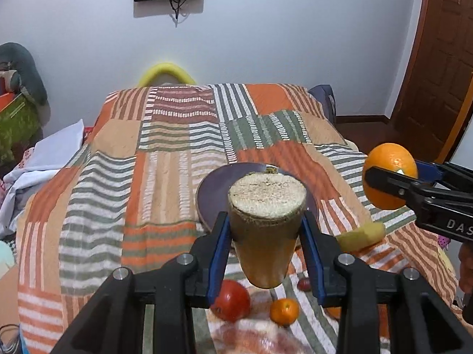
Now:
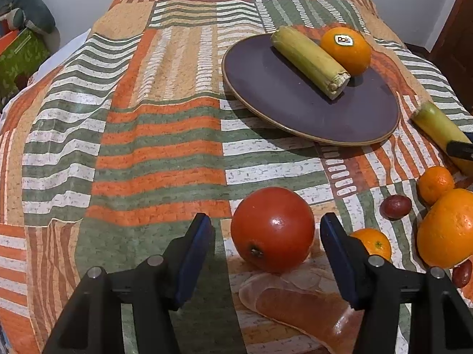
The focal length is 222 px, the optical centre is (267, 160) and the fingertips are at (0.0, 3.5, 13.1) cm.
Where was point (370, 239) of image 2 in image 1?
[283, 303]
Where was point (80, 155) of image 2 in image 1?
[110, 255]
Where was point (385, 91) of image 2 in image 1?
[310, 203]
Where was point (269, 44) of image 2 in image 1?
[227, 176]
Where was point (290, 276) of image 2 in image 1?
[239, 322]
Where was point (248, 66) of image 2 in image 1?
[213, 198]
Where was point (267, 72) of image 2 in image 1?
[227, 203]
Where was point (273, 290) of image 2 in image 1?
[231, 329]
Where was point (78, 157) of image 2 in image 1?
[108, 256]
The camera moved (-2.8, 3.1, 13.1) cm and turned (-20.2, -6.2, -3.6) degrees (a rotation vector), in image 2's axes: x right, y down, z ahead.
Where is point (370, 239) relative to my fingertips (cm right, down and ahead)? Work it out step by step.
Same point in image 1: (283, 303)
Lens distortion: too large to triangulate
Depth ≈ 12.1 cm
Right of the camera ≈ 6.4 cm
Down from the camera ≈ 4.9 cm
From the fingertips = (right, down, depth) - fingertips = (6.4, 4.9, 12.1) - (0.0, 3.5, 13.1) = (6.4, 1.4, -1.0) cm
Between the fingers? no
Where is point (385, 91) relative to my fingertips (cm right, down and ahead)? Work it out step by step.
Same point in image 1: (310, 203)
Lens distortion: too large to triangulate
Depth ≈ 22.7 cm
Right of the camera ≈ 14.0 cm
Down from the camera ≈ -8.2 cm
From the fingertips = (right, down, depth) - fingertips = (14.0, -8.2, 22.7) - (0.0, 3.5, 13.1) = (14.0, -11.7, 9.6) cm
Between the fingers? no
